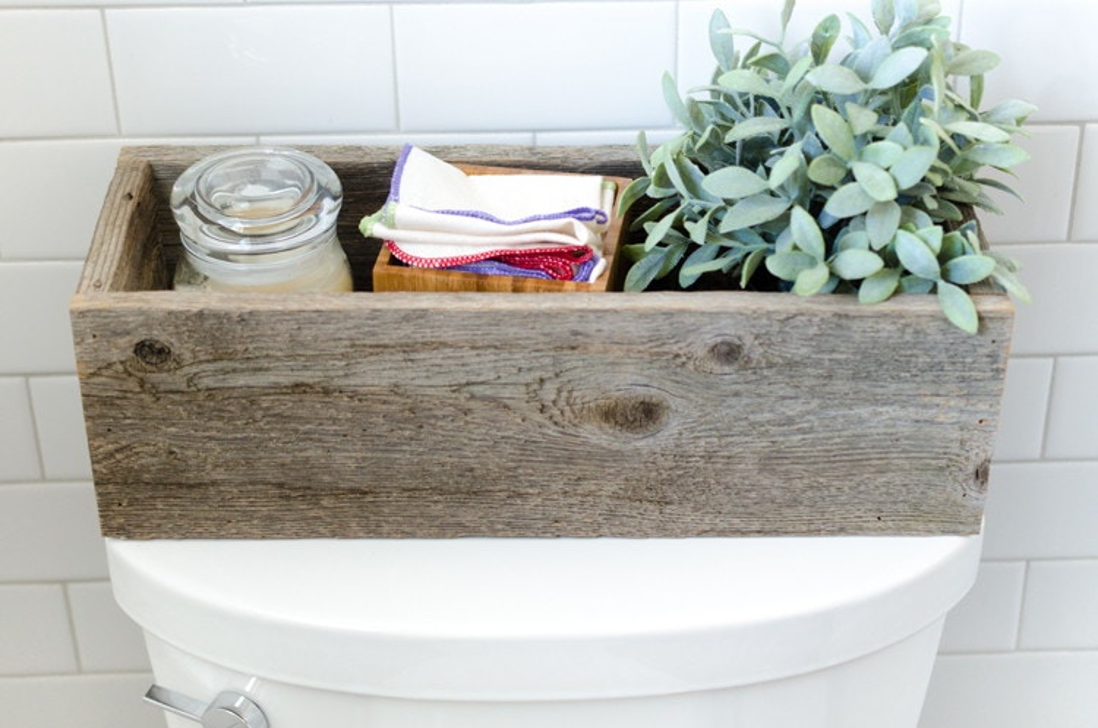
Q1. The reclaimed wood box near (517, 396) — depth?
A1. 1.116 metres, roughly.

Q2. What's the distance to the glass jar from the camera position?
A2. About 1.158 metres from the camera.

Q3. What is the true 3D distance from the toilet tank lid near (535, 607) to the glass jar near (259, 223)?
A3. Around 0.268 metres, point to point.

